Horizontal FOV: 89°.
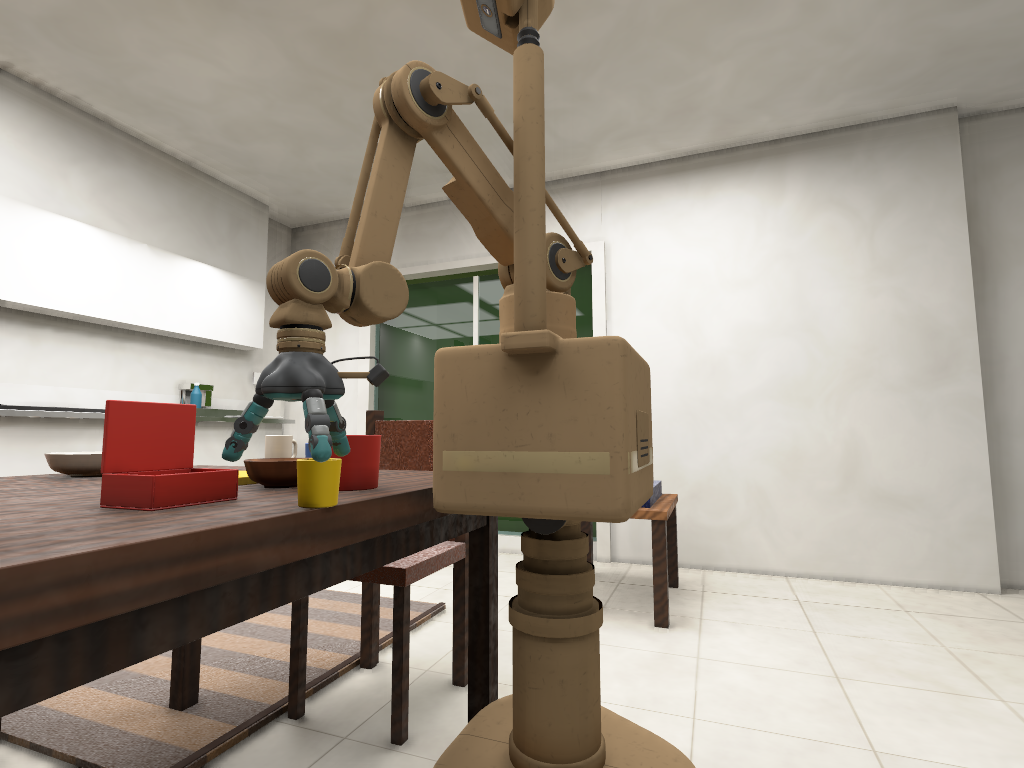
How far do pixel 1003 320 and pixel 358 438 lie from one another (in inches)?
144.93

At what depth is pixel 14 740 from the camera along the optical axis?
4.656ft

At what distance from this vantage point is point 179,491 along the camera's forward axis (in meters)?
0.697

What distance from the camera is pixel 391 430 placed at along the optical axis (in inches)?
76.29

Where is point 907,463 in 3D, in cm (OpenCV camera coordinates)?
(220.8, 44.4, 292.3)

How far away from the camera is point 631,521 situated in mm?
3431

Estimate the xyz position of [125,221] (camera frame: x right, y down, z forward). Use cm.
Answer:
(-236.7, -99.5, 320.6)

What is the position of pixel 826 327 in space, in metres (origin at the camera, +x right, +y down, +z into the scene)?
(1.878, -0.337, 3.127)

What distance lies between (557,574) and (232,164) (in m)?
3.838

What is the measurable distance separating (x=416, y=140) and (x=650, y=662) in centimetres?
190.3

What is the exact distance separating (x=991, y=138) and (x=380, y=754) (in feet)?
14.052

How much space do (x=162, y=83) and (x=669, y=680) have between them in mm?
3678

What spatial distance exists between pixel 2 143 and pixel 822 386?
4.620 metres

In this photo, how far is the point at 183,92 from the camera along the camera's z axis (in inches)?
112.41

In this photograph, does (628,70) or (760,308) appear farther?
(760,308)

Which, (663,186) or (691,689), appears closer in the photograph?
(691,689)

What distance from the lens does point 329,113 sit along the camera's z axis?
304.5 centimetres

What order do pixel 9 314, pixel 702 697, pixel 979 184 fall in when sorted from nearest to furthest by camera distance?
pixel 702 697
pixel 9 314
pixel 979 184

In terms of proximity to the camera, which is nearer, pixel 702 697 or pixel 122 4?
pixel 702 697

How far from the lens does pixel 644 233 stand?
3.571 m

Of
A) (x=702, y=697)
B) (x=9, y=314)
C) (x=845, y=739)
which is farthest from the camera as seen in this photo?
(x=9, y=314)

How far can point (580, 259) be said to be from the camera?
103.9 cm

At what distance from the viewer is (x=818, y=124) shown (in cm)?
316.6
